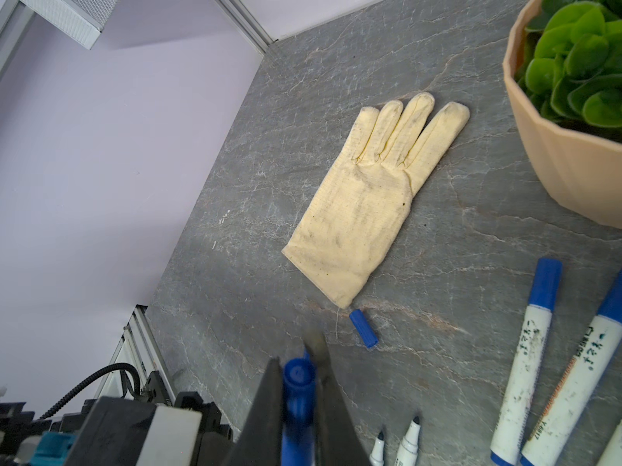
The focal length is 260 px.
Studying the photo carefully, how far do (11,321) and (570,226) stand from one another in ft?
2.815

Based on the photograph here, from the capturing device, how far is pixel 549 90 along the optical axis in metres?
0.143

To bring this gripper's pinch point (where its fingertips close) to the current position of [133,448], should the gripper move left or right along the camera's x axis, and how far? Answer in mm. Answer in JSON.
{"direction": "left", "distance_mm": 63}

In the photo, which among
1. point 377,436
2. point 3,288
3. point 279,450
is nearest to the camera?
point 279,450

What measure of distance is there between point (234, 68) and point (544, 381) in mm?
752

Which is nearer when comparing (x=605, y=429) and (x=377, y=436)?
(x=605, y=429)

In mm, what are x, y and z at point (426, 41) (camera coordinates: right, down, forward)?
(150, -235, 345)

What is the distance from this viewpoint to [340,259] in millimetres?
313

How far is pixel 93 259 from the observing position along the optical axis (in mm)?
550

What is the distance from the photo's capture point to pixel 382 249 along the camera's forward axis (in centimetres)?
28.2

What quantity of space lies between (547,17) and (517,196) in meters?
0.126

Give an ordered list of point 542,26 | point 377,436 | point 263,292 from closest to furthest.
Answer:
point 542,26, point 377,436, point 263,292

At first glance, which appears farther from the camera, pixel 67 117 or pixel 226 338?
pixel 67 117

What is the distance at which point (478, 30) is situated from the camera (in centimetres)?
30.3

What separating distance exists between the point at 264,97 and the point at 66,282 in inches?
22.46

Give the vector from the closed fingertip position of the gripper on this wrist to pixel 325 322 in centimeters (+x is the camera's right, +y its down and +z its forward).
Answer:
(2.3, 4.9, 21.2)

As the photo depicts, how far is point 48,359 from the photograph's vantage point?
549mm

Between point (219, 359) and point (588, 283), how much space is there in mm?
418

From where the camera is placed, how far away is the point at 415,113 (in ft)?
1.001

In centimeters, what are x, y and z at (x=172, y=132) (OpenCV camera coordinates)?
(-32.3, -21.9, 58.4)

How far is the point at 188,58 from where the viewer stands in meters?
0.574

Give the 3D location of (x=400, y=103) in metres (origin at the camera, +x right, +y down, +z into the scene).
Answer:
(0.107, -0.147, 0.318)

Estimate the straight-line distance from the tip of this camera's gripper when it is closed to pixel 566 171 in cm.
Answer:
17.2

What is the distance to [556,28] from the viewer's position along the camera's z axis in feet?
0.453

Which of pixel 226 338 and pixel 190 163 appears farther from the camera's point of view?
pixel 190 163

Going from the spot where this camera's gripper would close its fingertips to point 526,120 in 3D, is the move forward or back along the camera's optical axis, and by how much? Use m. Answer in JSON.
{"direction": "forward", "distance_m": 0.047}

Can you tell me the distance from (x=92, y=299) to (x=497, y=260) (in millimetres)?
745
